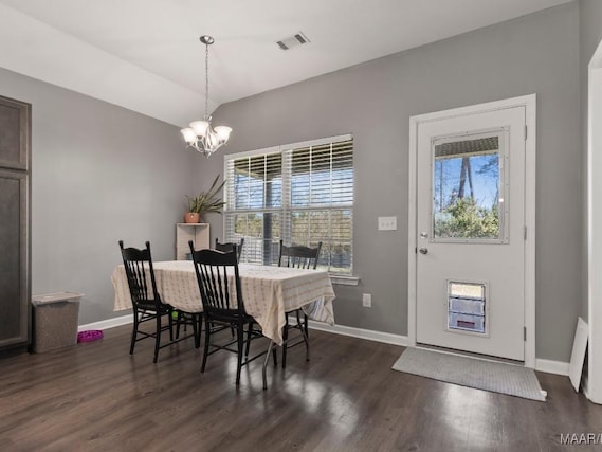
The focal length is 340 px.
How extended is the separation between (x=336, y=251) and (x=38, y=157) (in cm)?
321

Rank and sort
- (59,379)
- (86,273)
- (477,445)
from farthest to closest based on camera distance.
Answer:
(86,273)
(59,379)
(477,445)

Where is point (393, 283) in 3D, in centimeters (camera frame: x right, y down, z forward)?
(91, 57, 345)

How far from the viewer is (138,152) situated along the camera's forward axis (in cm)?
429

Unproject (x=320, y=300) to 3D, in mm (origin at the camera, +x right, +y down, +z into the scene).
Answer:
(159, 631, 2941)

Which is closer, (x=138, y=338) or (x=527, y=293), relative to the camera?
(x=527, y=293)

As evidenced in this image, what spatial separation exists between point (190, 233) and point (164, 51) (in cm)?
233

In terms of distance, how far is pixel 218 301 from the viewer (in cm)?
257

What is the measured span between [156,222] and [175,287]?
1.92m

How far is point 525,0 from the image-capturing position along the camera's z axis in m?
2.74

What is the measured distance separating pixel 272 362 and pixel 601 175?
268 centimetres

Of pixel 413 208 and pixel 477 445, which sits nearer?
pixel 477 445

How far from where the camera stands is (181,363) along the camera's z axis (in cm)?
286

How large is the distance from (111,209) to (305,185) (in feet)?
7.55

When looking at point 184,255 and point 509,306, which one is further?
point 184,255

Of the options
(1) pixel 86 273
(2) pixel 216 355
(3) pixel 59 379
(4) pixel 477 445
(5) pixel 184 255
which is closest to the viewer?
(4) pixel 477 445

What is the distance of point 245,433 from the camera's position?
6.19 ft

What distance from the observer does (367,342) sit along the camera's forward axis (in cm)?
347

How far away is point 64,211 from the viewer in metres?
3.55

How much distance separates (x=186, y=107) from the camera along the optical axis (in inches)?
180

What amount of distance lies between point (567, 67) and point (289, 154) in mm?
2678

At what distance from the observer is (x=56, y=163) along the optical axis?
350cm

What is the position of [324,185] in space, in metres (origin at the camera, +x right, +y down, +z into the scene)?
(0.26, -0.46, 3.97)
